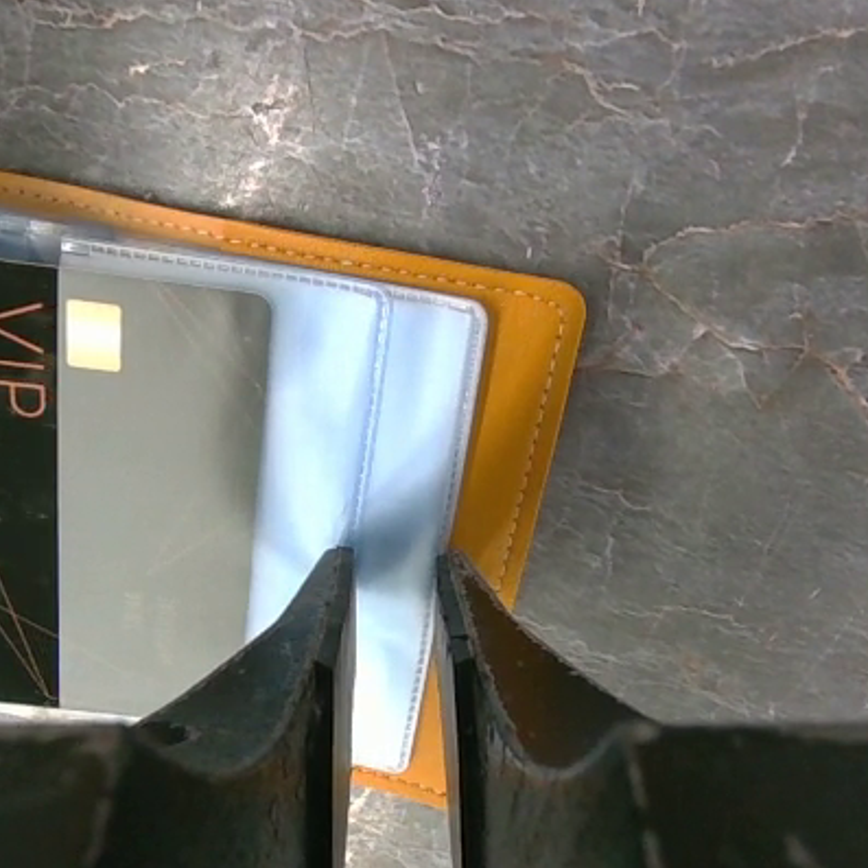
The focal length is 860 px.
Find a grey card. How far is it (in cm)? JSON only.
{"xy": [160, 361], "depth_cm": 13.9}
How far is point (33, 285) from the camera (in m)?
0.134
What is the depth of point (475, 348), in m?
0.139
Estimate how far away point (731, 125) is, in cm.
12.7
